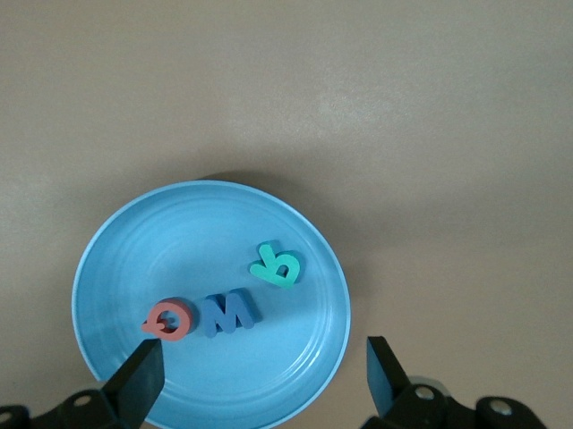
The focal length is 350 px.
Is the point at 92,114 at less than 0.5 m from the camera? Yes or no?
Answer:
yes
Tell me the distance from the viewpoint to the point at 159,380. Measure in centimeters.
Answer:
That's 14.5 cm.
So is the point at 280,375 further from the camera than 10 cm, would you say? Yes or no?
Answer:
yes
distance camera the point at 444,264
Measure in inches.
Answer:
The camera is 10.5 in from the point at 444,264.
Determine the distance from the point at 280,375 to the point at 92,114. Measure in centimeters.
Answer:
It's about 24.3 cm.
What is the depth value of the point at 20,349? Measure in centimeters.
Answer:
The point at 20,349 sits about 27.6 cm away.
